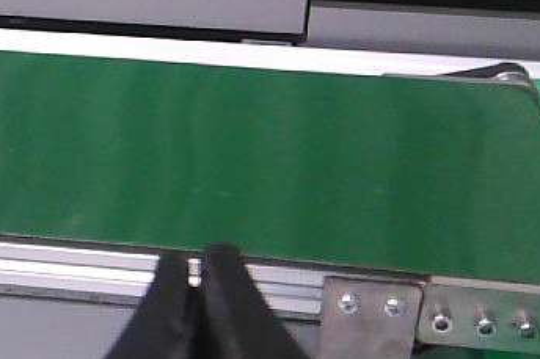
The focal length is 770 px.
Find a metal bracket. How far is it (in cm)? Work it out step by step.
Position in the image: (366, 315)
Opposite edges: (320, 343), (410, 354)
Size in pixels = √((410 - 320)² + (354 - 343)²) = 91 px
Physical size ≈ 3.2 cm
Depth = focal length × physical size / size in pixels = 770 × 3.2 / 91 = 27.1 cm
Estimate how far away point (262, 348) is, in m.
0.084
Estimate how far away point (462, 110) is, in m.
0.371
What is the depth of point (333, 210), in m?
0.300
